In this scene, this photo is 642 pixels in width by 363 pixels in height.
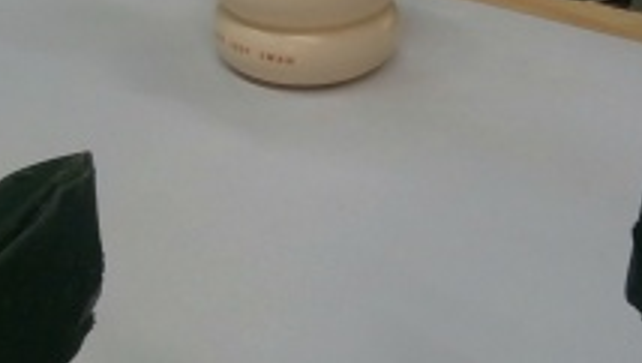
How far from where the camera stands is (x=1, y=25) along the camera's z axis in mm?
398

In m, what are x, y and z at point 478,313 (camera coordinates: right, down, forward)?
(0.052, 0.043, 0.219)

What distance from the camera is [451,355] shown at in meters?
0.206

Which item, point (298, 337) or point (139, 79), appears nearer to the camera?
point (298, 337)

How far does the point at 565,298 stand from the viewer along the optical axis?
0.736ft

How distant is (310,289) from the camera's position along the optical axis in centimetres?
22.7

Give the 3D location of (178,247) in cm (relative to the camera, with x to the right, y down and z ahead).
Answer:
(-5.3, 2.4, 24.2)

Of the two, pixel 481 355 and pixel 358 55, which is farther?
pixel 358 55

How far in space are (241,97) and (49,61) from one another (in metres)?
0.120

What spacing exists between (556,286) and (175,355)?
13.0cm

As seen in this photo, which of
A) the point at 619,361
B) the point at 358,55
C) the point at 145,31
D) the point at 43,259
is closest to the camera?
the point at 43,259

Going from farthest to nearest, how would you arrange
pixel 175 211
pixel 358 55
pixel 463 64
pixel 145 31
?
pixel 145 31, pixel 463 64, pixel 358 55, pixel 175 211

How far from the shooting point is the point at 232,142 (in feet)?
0.977

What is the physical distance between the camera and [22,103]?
324 mm

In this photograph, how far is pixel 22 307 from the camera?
0.071m

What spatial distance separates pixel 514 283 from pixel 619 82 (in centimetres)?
16.8

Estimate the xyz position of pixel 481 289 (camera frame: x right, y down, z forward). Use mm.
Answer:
(55, 37, 228)

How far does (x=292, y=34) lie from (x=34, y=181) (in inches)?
9.60

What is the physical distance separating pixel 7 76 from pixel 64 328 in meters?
0.310

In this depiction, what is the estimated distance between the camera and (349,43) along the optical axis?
32.2cm

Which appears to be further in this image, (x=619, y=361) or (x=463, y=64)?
(x=463, y=64)

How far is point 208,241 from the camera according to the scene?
0.246 meters
